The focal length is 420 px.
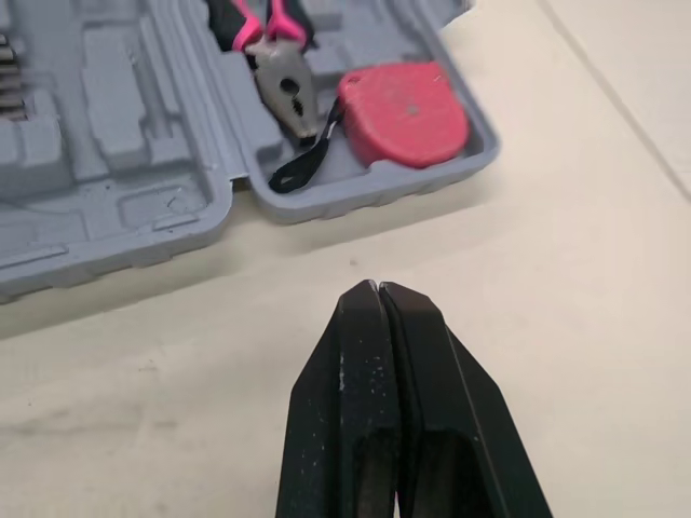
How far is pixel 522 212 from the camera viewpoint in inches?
8.46

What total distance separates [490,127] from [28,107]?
0.196 m

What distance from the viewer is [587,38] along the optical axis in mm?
288

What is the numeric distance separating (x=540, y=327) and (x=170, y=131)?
182 mm

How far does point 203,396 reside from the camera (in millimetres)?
147

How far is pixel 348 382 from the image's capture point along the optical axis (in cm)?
6.1

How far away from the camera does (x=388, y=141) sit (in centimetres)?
18.4

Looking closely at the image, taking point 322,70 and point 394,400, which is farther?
point 322,70

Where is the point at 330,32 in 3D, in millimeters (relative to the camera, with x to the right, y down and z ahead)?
(-8, -120, 218)

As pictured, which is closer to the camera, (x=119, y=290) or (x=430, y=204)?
(x=119, y=290)

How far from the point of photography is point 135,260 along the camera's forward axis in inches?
5.84

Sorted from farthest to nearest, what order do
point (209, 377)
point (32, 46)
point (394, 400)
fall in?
point (32, 46)
point (209, 377)
point (394, 400)

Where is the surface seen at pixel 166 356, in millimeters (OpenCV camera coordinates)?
(-64, 33, 149)

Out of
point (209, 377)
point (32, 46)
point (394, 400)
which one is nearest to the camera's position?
point (394, 400)

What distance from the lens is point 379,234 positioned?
7.52 inches

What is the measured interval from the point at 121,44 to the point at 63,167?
2.42 inches

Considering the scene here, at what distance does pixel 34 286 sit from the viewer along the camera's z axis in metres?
0.137

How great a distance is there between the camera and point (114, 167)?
0.156 metres

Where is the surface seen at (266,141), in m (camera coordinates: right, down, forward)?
(-0.033, -0.049, 0.171)

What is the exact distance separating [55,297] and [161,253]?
0.040 metres

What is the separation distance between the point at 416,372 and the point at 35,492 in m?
0.133

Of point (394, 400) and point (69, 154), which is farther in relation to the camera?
point (69, 154)

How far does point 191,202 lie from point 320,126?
0.070 meters
